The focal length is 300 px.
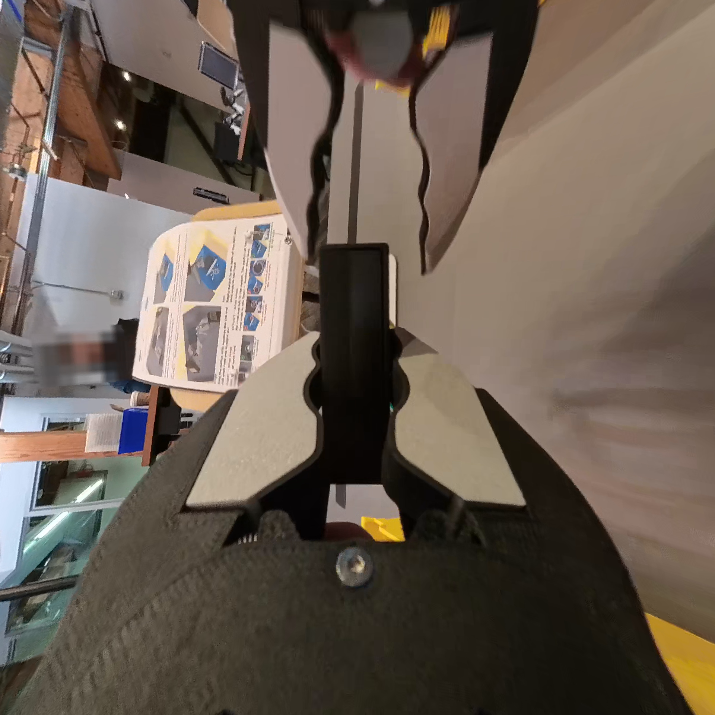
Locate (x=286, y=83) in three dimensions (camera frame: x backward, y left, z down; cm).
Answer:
(-11.9, 2.8, -10.9)

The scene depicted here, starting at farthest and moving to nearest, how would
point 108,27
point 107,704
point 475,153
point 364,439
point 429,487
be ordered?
point 108,27 → point 475,153 → point 364,439 → point 429,487 → point 107,704

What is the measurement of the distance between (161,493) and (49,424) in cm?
473.5

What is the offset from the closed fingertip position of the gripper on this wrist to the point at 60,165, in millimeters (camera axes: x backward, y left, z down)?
(-4409, 4501, -2903)

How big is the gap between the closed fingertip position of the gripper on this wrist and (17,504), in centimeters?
457.0

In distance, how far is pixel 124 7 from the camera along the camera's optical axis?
4610 mm

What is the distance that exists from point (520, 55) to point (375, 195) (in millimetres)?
531

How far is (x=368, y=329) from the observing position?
0.101m

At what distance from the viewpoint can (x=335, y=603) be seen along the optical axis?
0.045 meters

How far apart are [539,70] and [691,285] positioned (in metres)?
0.261

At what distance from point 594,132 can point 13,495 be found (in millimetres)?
4690

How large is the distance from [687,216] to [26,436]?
3165mm

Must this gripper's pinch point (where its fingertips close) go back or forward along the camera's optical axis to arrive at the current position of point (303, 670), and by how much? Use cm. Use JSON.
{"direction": "back", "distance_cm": 10.4}

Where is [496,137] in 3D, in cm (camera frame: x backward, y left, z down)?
(-12.1, -5.6, -8.9)

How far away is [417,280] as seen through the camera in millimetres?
446

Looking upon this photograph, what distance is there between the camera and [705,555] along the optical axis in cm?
17.5

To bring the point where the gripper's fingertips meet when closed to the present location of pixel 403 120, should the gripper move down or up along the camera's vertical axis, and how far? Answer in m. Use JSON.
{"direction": "up", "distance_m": 0.396}

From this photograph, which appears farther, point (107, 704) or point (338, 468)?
point (338, 468)

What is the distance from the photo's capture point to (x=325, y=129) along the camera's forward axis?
12.9 centimetres

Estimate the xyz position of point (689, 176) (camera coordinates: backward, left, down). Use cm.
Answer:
(-19.4, -21.4, -11.7)

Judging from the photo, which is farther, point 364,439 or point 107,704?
point 364,439

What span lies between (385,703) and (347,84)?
1.058m

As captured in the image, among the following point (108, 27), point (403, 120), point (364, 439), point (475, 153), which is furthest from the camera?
point (108, 27)

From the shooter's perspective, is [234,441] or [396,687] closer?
[396,687]

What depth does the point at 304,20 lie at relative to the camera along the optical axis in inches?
4.29

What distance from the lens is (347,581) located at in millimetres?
50

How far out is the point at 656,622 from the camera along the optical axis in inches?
7.22
